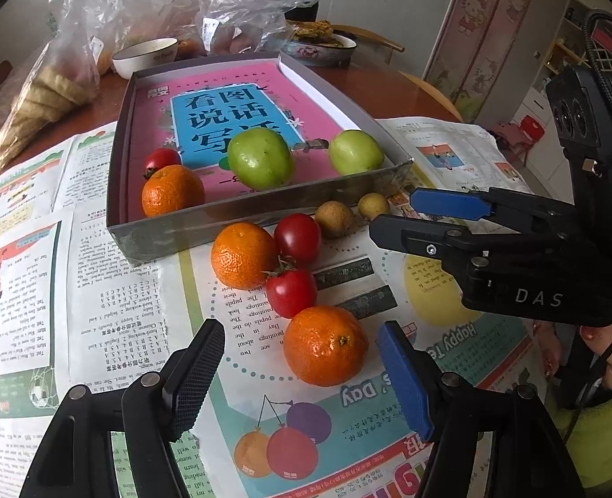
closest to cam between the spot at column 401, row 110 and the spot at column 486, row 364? Closer: the spot at column 486, row 364
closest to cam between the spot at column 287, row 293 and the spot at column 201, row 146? Closer: the spot at column 287, row 293
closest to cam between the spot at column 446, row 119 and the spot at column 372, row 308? Closer: the spot at column 372, row 308
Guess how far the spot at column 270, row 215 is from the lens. It's roughly 18.1 cm from the lens.
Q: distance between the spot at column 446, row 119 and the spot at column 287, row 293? They're about 43.4 cm apart.
